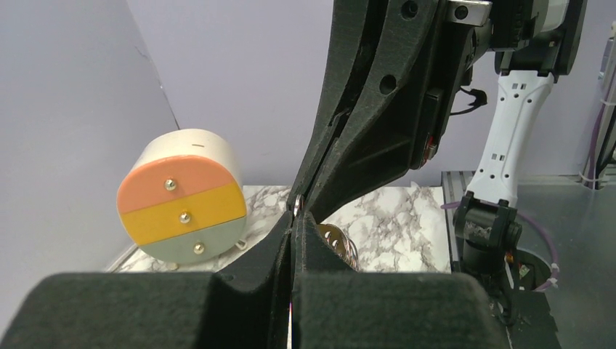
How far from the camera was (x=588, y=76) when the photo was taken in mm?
602

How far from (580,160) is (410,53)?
0.772 meters

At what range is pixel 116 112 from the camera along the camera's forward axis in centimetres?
75.6

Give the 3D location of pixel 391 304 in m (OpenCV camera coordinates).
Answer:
(0.008, 0.013, 0.031)

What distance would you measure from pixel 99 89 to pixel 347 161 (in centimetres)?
77.2

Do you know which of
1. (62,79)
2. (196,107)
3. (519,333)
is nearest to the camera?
(519,333)

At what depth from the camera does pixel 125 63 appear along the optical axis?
0.778 metres

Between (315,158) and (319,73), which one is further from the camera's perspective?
(319,73)

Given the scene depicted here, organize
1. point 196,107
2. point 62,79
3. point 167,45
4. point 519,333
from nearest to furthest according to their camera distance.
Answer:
point 519,333, point 62,79, point 167,45, point 196,107

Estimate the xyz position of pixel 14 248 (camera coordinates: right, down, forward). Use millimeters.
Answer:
(-536, 126, 565)

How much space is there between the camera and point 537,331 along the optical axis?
43.5 cm

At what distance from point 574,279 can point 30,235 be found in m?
0.953

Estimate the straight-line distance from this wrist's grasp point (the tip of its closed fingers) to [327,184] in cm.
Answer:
2.4

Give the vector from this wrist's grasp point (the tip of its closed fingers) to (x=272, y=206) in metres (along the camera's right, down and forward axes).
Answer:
(-0.093, 0.055, 0.669)

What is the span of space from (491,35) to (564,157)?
62.2cm

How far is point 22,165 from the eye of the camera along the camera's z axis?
22.67 inches

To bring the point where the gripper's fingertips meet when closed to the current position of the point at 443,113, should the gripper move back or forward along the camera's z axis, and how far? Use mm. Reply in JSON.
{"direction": "forward", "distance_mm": 28}

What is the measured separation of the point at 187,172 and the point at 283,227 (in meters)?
0.501

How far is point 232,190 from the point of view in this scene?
1.985 feet

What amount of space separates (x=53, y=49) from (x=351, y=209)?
2.316 feet

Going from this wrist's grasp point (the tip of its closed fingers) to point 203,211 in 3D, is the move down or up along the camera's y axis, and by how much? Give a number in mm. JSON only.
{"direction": "down", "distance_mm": 45}

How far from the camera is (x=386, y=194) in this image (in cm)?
77.7

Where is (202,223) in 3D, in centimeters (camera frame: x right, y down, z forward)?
(-21.4, 8.9, 61.9)

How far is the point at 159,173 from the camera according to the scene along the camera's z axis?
0.558 m

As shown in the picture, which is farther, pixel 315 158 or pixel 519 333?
pixel 519 333

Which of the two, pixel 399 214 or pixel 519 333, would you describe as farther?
pixel 399 214

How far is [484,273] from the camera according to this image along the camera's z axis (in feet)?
1.680
